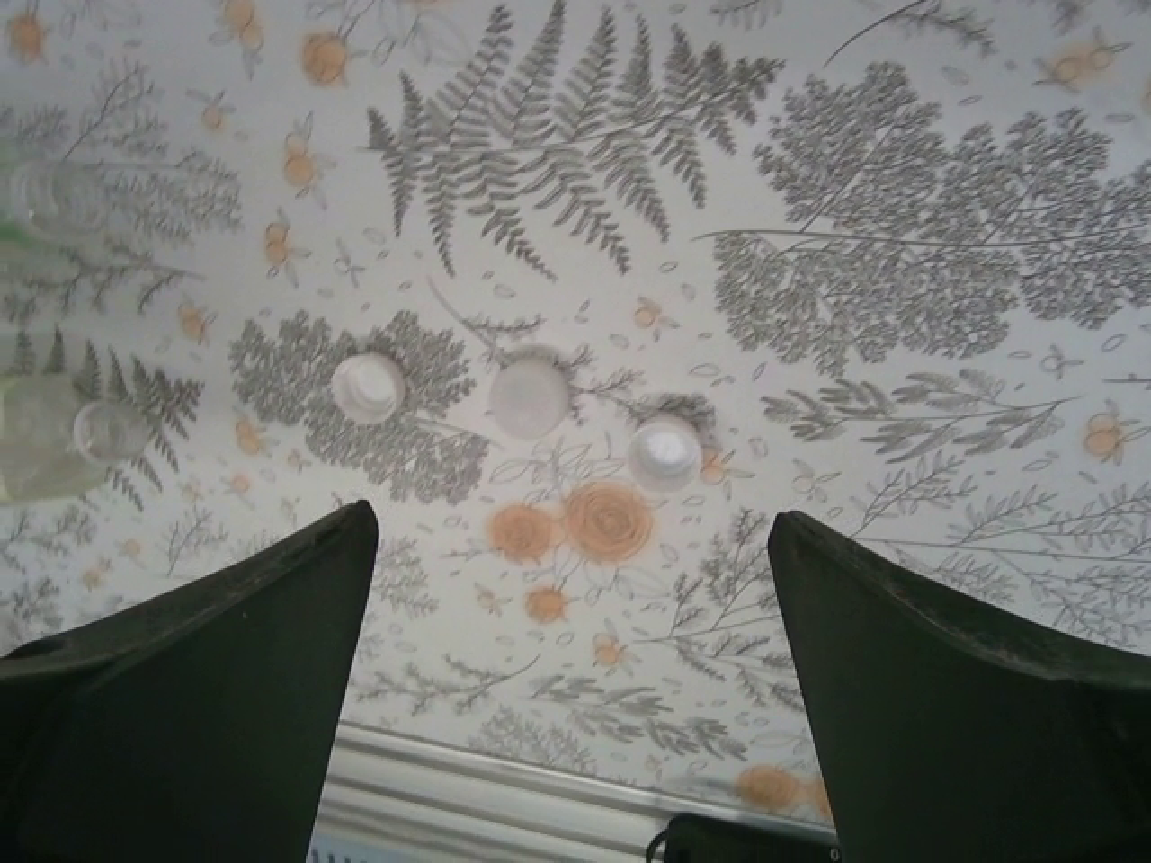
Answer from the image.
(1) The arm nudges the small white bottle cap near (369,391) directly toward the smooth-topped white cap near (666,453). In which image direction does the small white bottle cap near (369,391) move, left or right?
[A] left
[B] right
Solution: B
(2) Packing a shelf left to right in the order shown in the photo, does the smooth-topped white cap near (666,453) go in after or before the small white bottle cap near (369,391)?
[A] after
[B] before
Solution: A
